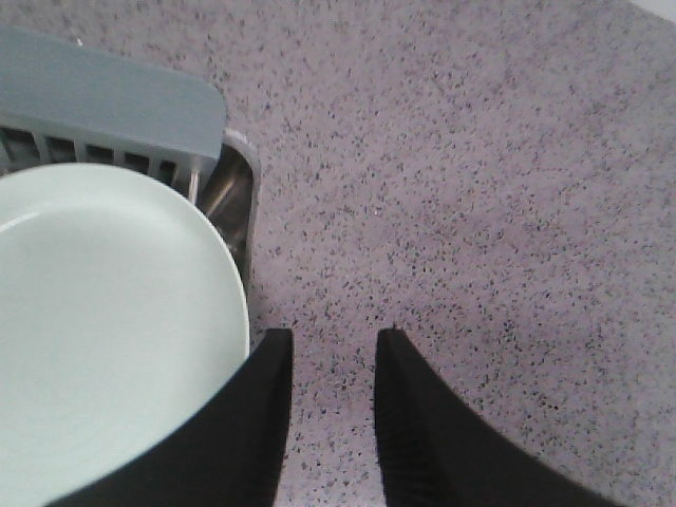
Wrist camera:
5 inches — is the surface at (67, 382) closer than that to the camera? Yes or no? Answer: No.
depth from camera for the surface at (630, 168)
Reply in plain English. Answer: Estimated at 13.8 inches.
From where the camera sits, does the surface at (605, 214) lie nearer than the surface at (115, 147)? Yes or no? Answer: No.
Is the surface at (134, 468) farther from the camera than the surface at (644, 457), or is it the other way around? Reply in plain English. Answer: Probably the surface at (644, 457).
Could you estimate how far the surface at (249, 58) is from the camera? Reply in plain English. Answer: 10.1 inches or so.
